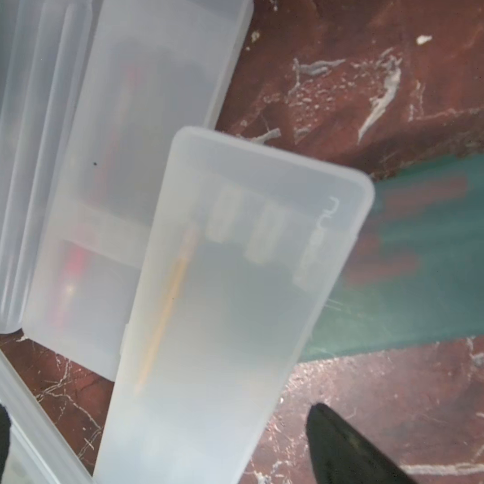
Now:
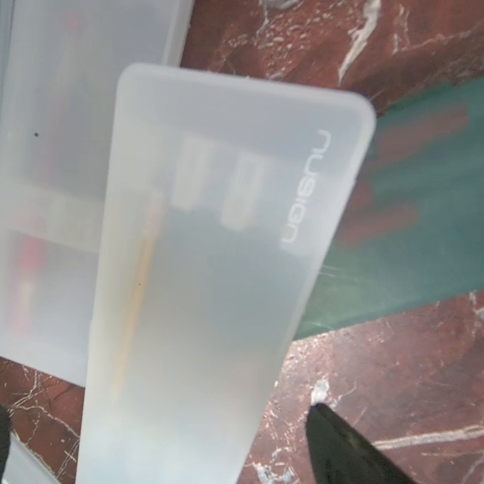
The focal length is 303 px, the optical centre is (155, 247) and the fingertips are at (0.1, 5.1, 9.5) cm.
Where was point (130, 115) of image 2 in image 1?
[179, 164]
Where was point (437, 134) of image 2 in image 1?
[439, 198]
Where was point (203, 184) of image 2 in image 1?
[233, 223]
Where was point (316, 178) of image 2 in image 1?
[325, 232]
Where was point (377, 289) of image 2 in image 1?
[378, 326]
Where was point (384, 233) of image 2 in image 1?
[388, 277]
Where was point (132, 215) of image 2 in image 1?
[172, 242]
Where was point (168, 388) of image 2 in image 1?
[186, 391]
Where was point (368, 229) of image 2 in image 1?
[373, 272]
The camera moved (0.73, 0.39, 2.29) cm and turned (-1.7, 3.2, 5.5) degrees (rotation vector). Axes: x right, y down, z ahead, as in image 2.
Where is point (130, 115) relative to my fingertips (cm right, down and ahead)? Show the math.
In image 1: (179, 164)
Lens distortion: small
With the camera's turn undone = (179, 164) rotated by (1.7, -3.2, -5.5) degrees = (154, 153)
Shift in y = 153 − 115 = 38 px
Pixels from centre = 153 − 247 = -94 px
Depth = (focal length × move down − pixels from centre × move ahead) ÷ shift = (303 × 0.39 − (-94) × 2.29) ÷ 38 = (118.17 − (-215.26)) ÷ 38 = 333.43 ÷ 38 = 8.8 cm
Right of the camera ≈ -0.7 cm
Down from the camera ≈ -3.5 cm
From the fingertips = (right, down, depth) − fingertips = (-0.7, -3.5, 8.8) − (0.1, 5.1, 9.5) = (-0.8, -8.6, -0.7) cm
Between the fingers? no
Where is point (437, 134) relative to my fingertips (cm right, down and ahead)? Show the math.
In image 1: (439, 198)
Lens distortion: small
With the camera's turn undone = (439, 198) rotated by (1.7, -3.2, -5.5) degrees = (404, 166)
Shift in x = 404 − 437 = -33 px
Pixels from centre = 404 − 155 = 249 px
Depth = (focal length × move right − pixels from centre × move ahead) ÷ shift = (303 × 0.73 − 249 × 2.29) ÷ (-33) = (221.19 − 570.21) ÷ (-33) = -349.02 ÷ (-33) = 10.6 cm
Right of the camera ≈ 9.9 cm
Down from the camera ≈ -3.7 cm
From the fingertips = (right, down, depth) − fingertips = (9.9, -3.7, 10.6) − (0.1, 5.1, 9.5) = (9.8, -8.8, 1.1) cm
Between the fingers? no
